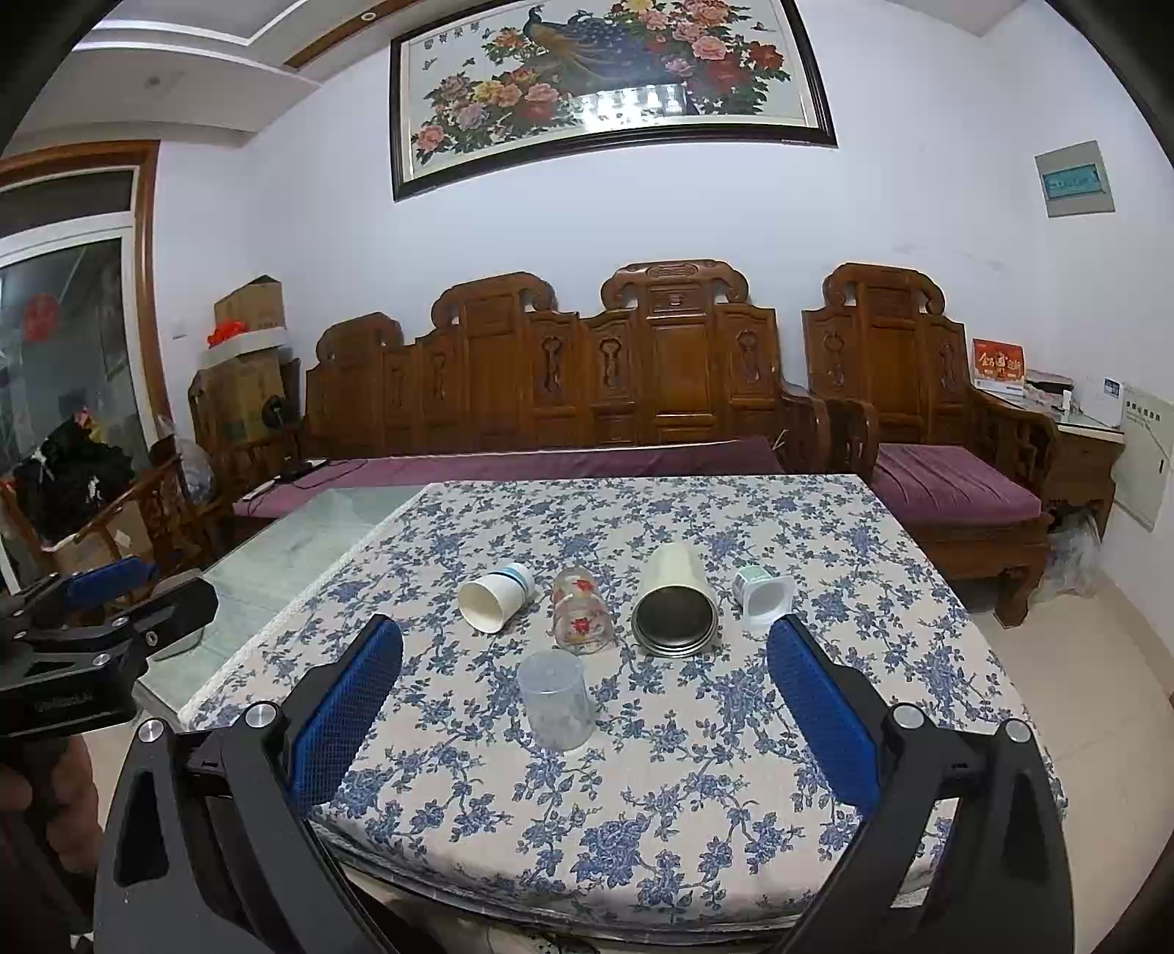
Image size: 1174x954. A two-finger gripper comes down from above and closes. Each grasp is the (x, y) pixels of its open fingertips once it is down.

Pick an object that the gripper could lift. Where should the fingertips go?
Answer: [[512, 703], [598, 687]]

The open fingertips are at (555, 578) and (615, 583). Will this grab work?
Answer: No

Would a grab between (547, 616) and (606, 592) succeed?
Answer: Yes

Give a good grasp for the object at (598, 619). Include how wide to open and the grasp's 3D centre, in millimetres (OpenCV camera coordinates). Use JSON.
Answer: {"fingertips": [[547, 611], [607, 594]], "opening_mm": 76, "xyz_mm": [-8, 127, 523]}

